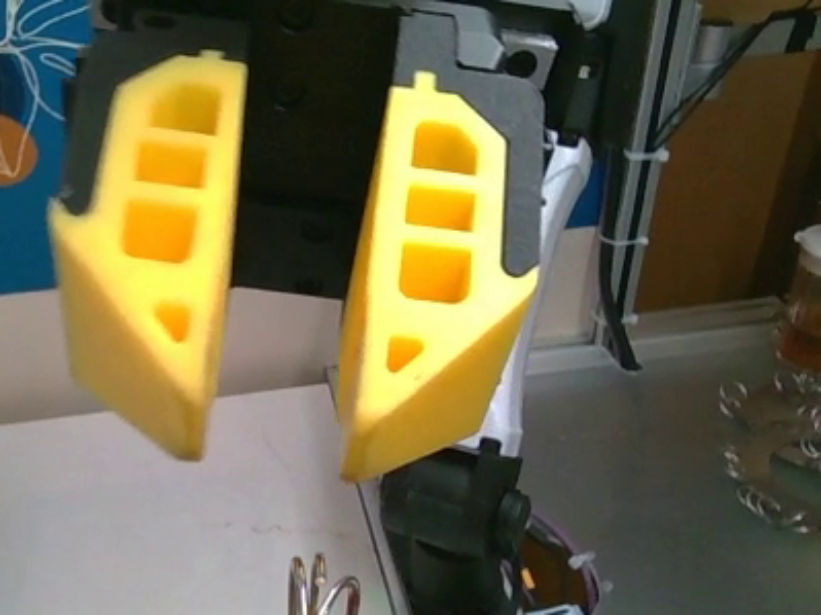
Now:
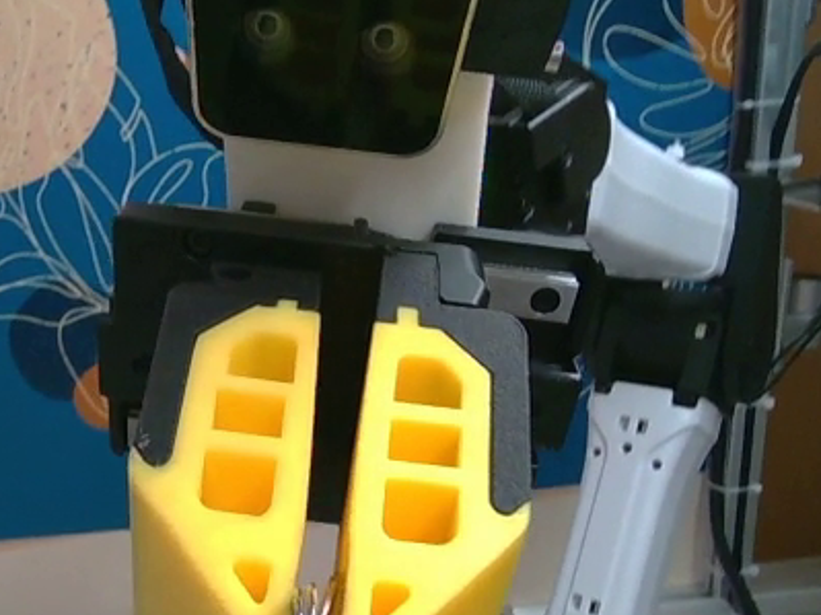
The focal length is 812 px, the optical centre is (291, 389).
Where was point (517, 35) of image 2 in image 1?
moved
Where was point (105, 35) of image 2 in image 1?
out of view
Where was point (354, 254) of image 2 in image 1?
moved
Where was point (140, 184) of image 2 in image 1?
out of view
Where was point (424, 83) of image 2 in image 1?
moved
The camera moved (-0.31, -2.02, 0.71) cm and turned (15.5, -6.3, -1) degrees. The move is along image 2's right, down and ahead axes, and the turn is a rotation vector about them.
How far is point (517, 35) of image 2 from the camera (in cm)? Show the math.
Match in image 1: it moved, so can't triangulate
Estimated depth ≈ 12.5 cm
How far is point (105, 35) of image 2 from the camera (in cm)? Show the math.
Match in image 1: out of view, so can't triangulate
Estimated depth ≈ 62.4 cm
